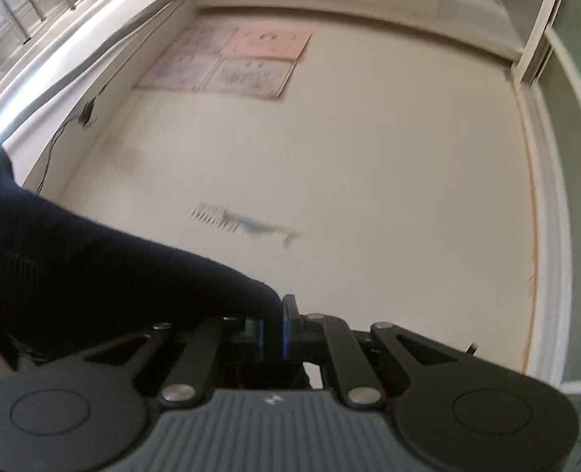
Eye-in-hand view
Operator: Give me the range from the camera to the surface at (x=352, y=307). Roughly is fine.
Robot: Approximately 395 mm
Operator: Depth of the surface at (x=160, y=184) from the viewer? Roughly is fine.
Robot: Approximately 490 mm
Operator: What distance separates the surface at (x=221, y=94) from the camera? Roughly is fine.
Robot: Approximately 562 mm
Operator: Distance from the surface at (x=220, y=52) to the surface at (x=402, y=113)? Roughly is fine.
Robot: Approximately 422 mm
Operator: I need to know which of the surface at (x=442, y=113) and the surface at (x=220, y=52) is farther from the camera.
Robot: The surface at (x=220, y=52)
